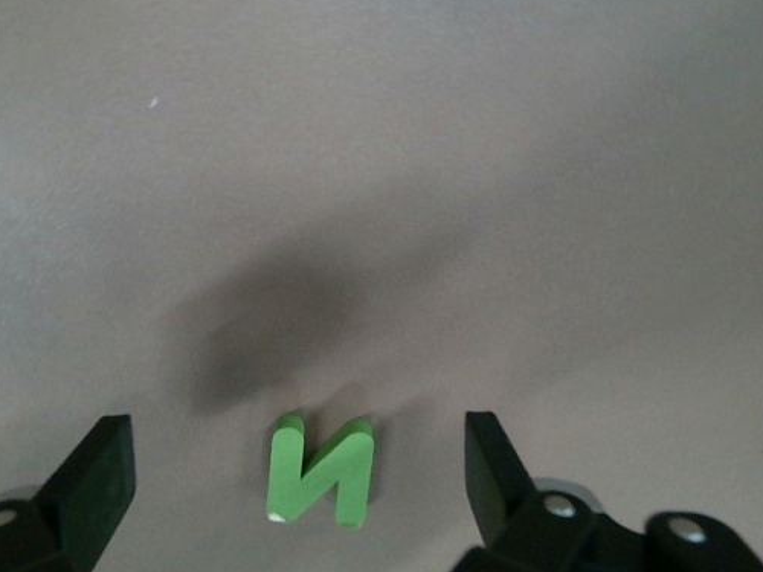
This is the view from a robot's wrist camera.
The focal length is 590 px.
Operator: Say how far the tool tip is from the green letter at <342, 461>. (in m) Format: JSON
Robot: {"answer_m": 0.021}
